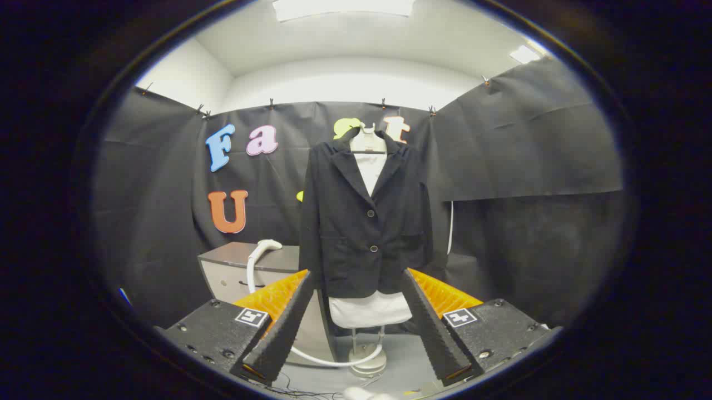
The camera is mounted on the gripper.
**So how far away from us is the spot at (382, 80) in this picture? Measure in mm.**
Around 1102 mm.

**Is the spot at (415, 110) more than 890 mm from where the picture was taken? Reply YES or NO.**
YES

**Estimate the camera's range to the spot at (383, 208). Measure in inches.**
It's roughly 22.7 in from the lens.

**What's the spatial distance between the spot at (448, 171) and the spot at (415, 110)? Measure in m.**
Looks like 0.610 m.

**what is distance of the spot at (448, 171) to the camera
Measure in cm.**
102.9 cm from the camera.

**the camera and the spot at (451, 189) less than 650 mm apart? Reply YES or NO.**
NO

